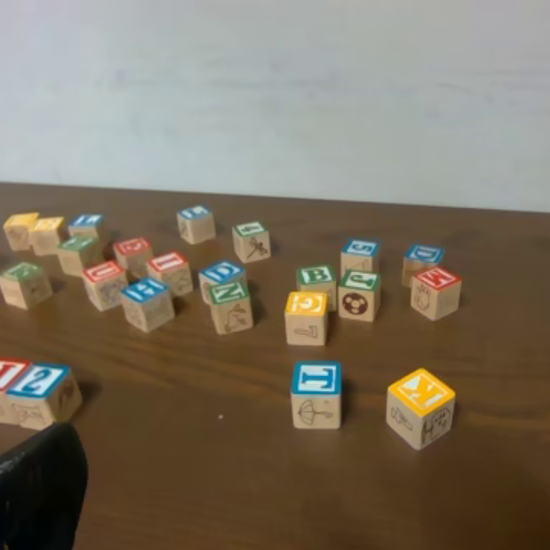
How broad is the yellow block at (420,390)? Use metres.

0.026 metres

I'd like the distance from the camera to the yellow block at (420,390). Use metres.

0.298 metres

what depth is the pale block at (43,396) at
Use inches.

12.0 inches

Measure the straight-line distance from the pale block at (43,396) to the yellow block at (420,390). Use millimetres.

232 millimetres

